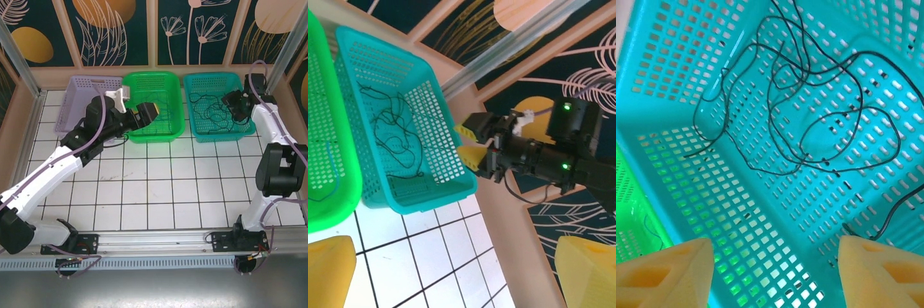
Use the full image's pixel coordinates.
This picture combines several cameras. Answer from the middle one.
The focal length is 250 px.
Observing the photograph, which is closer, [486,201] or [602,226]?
[602,226]

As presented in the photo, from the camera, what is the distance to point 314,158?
1.218ft

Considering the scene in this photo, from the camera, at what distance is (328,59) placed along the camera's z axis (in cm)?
38.6

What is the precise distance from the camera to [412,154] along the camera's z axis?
0.597 metres

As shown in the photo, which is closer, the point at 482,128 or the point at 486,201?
the point at 482,128

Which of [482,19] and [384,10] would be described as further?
[482,19]

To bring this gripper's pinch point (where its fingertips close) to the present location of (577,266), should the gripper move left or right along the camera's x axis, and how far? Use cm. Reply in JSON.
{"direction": "right", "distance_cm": 3.9}

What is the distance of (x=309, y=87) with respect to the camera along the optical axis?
38.8 cm

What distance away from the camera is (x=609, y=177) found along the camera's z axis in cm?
31.7

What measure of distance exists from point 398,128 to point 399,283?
1.089ft

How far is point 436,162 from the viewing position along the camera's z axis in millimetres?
608

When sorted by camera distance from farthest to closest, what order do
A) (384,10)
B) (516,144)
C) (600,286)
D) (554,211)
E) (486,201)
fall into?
(486,201), (554,211), (384,10), (516,144), (600,286)

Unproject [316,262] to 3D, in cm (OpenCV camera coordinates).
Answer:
(-4.1, 3.1, 7.0)

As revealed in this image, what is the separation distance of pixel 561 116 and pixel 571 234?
1.357ft

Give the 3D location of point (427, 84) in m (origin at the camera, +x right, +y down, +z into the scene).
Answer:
(-0.088, -0.174, 0.632)

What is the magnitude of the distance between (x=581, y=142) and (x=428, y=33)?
17.91 inches

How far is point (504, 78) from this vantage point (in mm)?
776

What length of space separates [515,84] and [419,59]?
30.2 centimetres

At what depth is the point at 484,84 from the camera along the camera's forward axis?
81.1 centimetres

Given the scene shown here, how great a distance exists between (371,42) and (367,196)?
0.979ft

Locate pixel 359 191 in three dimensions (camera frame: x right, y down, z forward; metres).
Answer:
(-0.139, 0.050, 0.337)

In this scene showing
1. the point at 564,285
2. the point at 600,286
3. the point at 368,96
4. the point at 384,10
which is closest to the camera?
the point at 600,286

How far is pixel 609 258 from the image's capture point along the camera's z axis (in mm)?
74

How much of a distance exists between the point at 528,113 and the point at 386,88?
35.5 centimetres

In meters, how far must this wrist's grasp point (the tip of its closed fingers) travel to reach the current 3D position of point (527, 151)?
0.313

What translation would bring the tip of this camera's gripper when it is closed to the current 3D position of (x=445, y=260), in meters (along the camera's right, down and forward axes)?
(-0.033, 0.196, 0.450)

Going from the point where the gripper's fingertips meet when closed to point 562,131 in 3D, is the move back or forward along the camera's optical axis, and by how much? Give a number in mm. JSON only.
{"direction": "forward", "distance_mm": 275}
